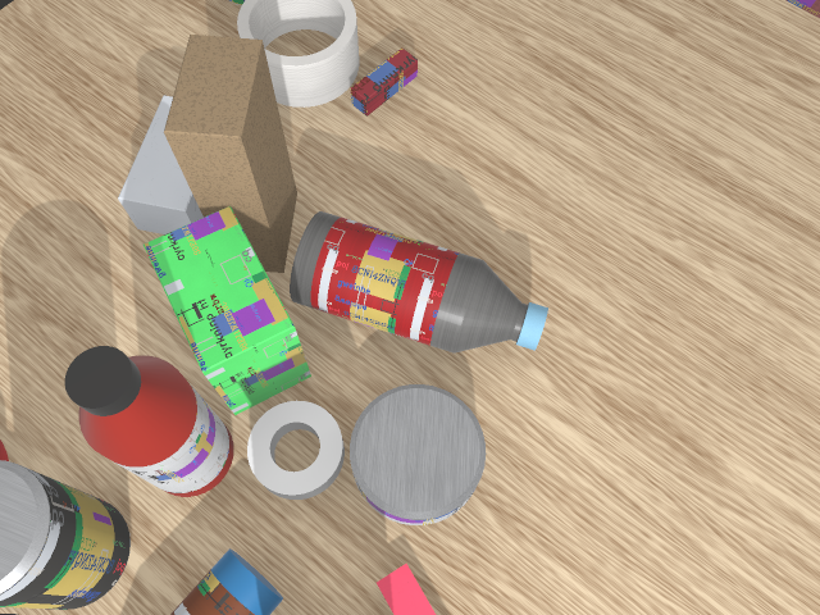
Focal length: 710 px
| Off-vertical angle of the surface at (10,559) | 89° |
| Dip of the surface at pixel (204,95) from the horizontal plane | 0° |
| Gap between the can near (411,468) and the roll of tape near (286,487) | 0.2 in |
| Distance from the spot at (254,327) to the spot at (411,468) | 5.0 in |
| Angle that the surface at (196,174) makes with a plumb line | 0° |
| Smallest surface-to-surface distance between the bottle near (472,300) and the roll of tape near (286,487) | 2.4 in |
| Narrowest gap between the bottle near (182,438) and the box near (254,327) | 0.4 in |
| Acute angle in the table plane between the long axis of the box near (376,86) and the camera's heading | 42° |
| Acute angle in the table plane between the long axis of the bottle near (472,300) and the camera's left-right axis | 18° |
